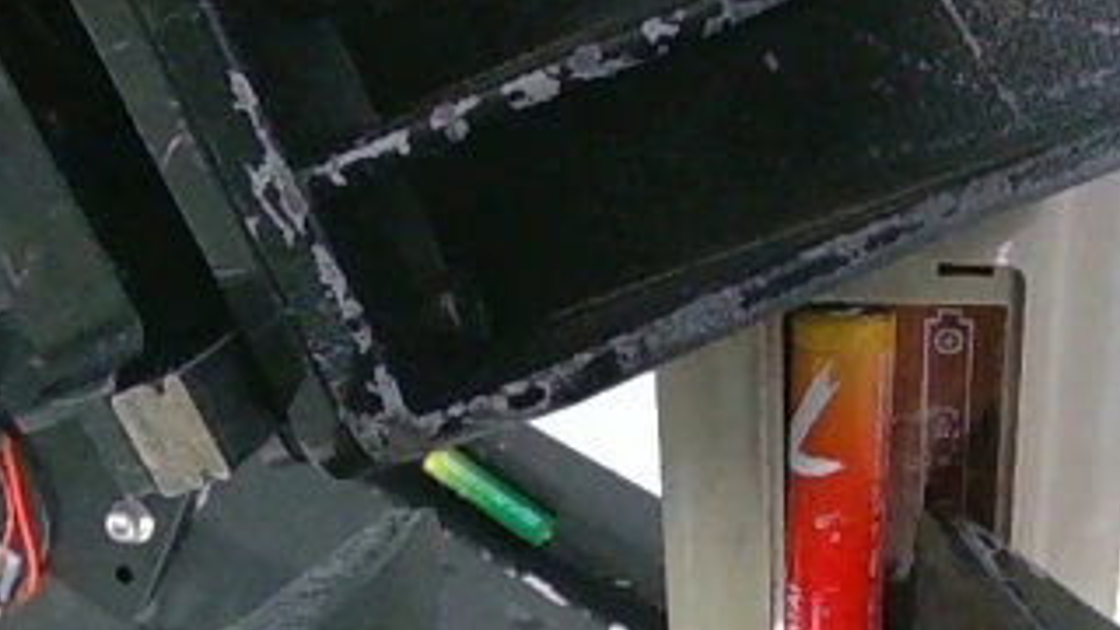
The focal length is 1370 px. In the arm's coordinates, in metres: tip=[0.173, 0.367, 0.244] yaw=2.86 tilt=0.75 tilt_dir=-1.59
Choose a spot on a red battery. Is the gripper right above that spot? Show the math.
Red battery: pixel (838, 348)
Spot straight below the gripper: (676, 545)
Gap right in the image ≈ 0.018 m
Gap up in the image ≈ 0.023 m
Image right, in the arm's axes = (cos(yaw), sin(yaw)) = (cos(2.86), sin(2.86)) = (-0.961, 0.278)
Image up, in the arm's axes = (-sin(yaw), cos(yaw)) = (-0.278, -0.961)
Move = gap right · image right + gap up · image up = 0.018 · (-0.961, 0.278) + 0.023 · (-0.278, -0.961) = (-0.024, -0.017) m
Goal = tip + move = (0.173, 0.367) + (-0.024, -0.017) = (0.149, 0.350) m
Distance to move = √((-0.024)² + (-0.017)²) = 0.029 m
Lined up (within 0.02 m)? 0.029 ≥ 0.02, so no
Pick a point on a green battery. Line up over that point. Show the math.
Green battery: pixel (467, 477)
Spot straight below the gripper: (676, 545)
Gap right in the image ≈ -0.125 m
Gap up in the image ≈ -0.053 m (as if seen from straight overhead; perspective puts the point's pixel above the landing spot)
Image right, in the arm's axes = (cos(yaw), sin(yaw)) = (cos(2.86), sin(2.86)) = (-0.961, 0.278)
Image up, in the arm's axes = (-sin(yaw), cos(yaw)) = (-0.278, -0.961)
Move = gap right · image right + gap up · image up = -0.125 · (-0.961, 0.278) + (-0.053) · (-0.278, -0.961) = (0.135, 0.016) m
Goal = tip + move = (0.173, 0.367) + (0.135, 0.016) = (0.308, 0.383) m
Distance to move = √(0.135² + 0.016²) = 0.136 m
Already lined up (within 0.02 m)? 0.136 ≥ 0.02, so no
